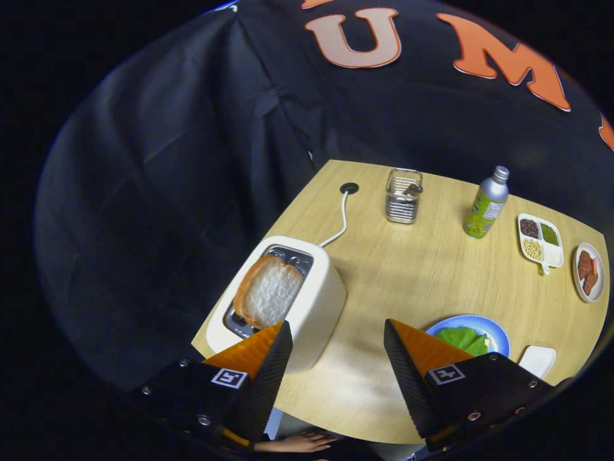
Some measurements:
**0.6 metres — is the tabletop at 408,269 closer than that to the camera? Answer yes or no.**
Yes.

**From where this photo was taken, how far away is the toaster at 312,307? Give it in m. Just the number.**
0.235

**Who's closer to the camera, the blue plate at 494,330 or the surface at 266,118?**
blue plate at 494,330

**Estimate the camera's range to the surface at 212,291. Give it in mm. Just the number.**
805

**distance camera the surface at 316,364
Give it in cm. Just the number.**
30.4

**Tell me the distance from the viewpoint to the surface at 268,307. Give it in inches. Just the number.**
8.6

